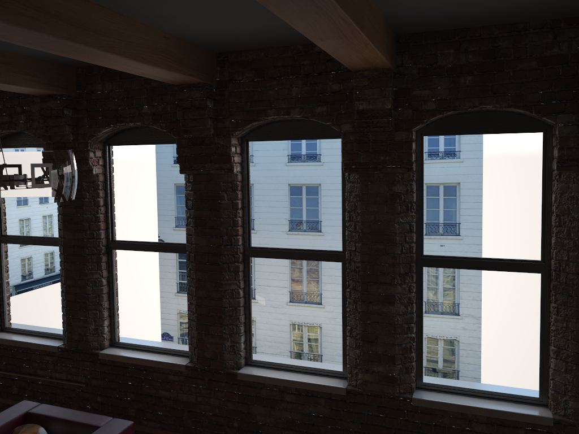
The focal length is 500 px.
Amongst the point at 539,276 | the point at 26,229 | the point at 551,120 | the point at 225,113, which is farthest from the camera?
the point at 26,229

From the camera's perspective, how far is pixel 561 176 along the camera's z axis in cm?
340

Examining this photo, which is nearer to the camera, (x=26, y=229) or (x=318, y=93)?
(x=318, y=93)

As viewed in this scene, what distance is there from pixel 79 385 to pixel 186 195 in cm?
222

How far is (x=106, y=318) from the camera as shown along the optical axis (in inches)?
192

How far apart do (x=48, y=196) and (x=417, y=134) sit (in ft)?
8.68

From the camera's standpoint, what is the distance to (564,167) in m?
3.35

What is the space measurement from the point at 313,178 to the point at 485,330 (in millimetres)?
1762

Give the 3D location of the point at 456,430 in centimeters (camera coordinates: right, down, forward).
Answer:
(123, 175, 370)

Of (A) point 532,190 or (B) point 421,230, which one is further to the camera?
(B) point 421,230

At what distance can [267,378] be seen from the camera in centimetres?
420

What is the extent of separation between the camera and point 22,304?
17.5 ft

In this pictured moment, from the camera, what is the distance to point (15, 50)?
3.95 meters

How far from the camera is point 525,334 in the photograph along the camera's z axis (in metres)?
3.65

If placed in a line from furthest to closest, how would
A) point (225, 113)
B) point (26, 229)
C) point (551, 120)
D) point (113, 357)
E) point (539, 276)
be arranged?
point (26, 229) > point (113, 357) > point (225, 113) > point (539, 276) > point (551, 120)

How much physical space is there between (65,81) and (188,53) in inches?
59.0

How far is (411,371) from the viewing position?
385 centimetres

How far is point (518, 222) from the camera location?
3643 mm

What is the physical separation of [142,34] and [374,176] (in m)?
1.90

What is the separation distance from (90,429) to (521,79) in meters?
3.90

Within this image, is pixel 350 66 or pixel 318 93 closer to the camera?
pixel 350 66

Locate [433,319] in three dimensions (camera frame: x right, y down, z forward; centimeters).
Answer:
(112, 97, 387)

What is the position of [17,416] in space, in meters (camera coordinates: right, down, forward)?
(-2.05, 1.68, 3.77)
